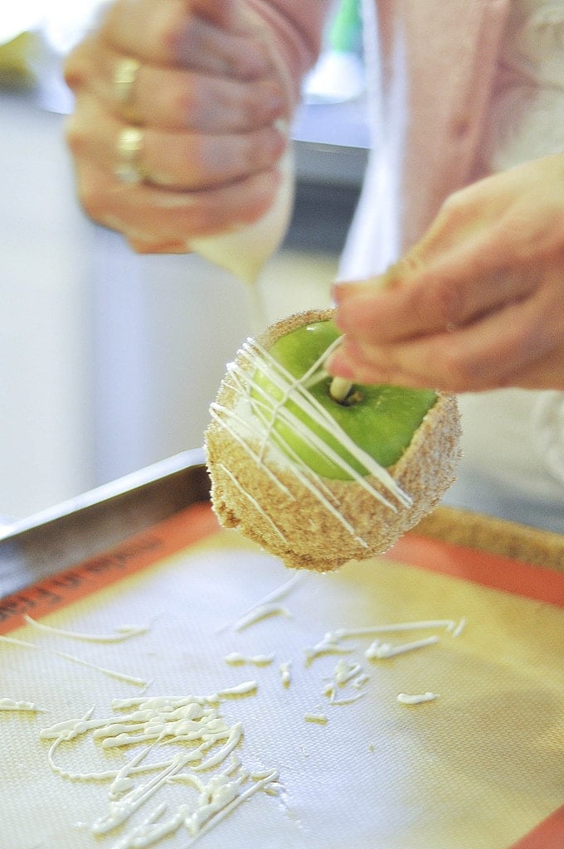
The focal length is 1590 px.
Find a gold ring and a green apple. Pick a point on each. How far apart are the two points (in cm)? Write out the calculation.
Gold ring: at (127, 87), depth ≈ 46.6 cm
Green apple: at (352, 416), depth ≈ 56.4 cm
Offset across the image ≈ 11.9 cm
Depth offset = 56.4 - 46.6 = 9.8 cm
Straight-line distance = sqrt(offset across the image^2 + depth offset^2) = sqrt(11.9^2 + 9.8^2) = 15.4 cm
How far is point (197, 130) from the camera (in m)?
0.46
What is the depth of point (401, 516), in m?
0.57
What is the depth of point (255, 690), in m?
0.64
